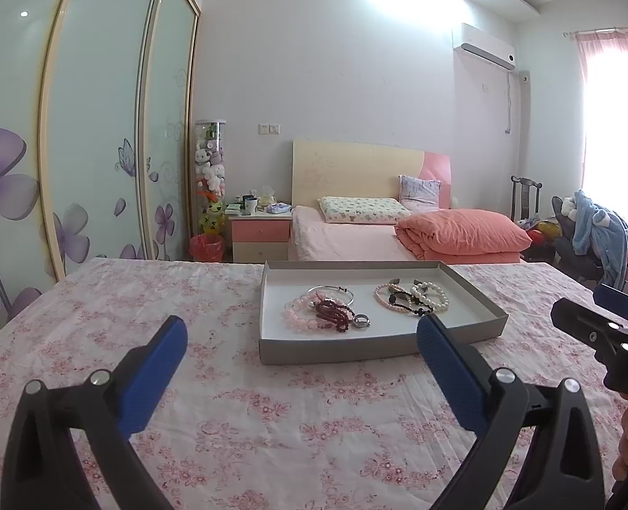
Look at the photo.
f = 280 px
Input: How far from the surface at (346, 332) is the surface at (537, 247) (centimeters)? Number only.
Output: 242
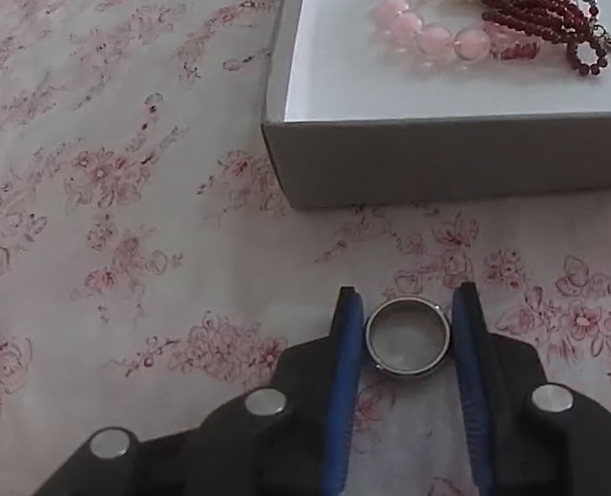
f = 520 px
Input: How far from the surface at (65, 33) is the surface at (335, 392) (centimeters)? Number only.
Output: 25
